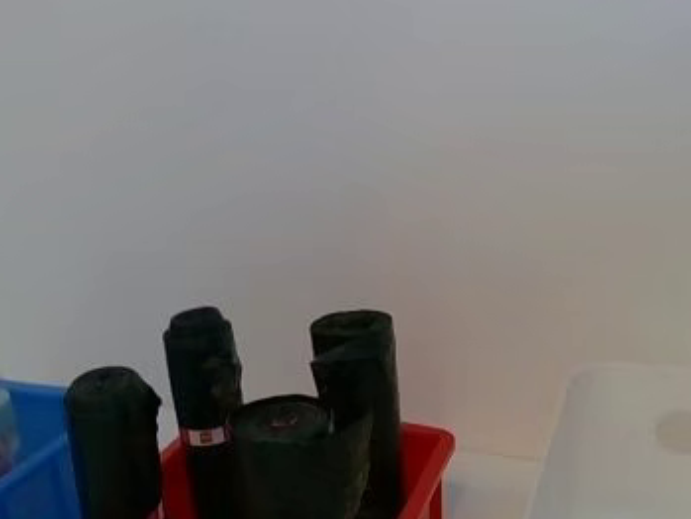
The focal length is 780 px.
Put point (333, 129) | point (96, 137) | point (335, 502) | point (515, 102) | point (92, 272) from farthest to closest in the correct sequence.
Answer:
point (92, 272) → point (96, 137) → point (333, 129) → point (515, 102) → point (335, 502)

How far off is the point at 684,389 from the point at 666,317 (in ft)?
0.217

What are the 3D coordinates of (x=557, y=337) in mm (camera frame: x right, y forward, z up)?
(155, 555, -57)

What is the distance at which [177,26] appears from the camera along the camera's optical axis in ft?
1.975

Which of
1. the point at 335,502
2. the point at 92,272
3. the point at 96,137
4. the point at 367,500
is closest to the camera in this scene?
the point at 335,502

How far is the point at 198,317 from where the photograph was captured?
469 millimetres

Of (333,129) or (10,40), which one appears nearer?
(333,129)

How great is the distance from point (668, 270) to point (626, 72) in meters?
0.134

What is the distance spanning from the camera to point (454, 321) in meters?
0.584

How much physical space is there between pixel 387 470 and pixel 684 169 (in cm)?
26.8

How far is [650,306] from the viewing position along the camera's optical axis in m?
0.520

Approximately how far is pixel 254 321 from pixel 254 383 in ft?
0.193

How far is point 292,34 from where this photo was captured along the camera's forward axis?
0.569m

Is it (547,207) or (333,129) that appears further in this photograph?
(333,129)

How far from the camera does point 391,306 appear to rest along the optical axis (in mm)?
601

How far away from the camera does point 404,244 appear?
58.1 centimetres

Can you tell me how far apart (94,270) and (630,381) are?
0.463 meters

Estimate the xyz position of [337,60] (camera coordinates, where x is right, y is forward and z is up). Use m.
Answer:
(-0.004, 0.560, 0.137)

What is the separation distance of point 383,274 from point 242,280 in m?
0.123

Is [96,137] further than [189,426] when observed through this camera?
Yes

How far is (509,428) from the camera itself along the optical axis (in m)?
0.595

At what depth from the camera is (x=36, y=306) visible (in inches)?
29.26

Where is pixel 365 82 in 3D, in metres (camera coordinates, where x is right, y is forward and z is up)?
(0.015, 0.557, 0.122)
